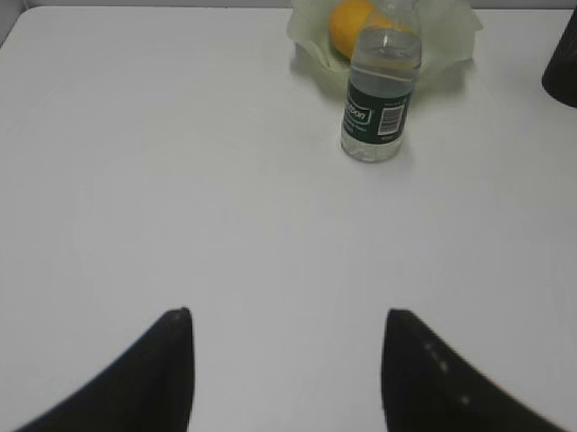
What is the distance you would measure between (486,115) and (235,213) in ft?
0.966

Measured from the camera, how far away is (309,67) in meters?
0.602

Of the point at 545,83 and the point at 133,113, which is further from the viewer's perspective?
the point at 545,83

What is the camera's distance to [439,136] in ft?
1.735

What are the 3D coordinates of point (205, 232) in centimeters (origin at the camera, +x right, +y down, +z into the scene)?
(-7.0, 1.4, 43.6)

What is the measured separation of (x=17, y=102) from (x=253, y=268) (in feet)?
1.071

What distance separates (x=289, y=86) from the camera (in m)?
0.577

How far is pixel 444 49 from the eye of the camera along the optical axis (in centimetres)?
60.7

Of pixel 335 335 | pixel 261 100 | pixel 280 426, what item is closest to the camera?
pixel 280 426

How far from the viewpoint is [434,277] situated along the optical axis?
41.6 centimetres

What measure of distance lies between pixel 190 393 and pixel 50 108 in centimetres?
50.1

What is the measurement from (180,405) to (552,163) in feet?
1.627

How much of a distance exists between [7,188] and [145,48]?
0.248 meters

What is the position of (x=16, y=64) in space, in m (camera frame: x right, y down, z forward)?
(-0.308, -0.171, 0.585)

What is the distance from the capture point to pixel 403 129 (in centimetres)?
48.6

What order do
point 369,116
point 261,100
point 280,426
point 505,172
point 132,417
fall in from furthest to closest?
1. point 261,100
2. point 505,172
3. point 369,116
4. point 280,426
5. point 132,417

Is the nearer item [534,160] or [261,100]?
[534,160]

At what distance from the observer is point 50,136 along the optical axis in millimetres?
507

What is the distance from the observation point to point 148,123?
0.527 m

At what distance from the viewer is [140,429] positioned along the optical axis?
3.19 inches

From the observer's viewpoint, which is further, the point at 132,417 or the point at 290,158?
the point at 290,158

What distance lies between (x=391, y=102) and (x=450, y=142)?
0.111m

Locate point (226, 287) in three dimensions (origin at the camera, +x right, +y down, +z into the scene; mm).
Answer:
(-48, 56, 402)
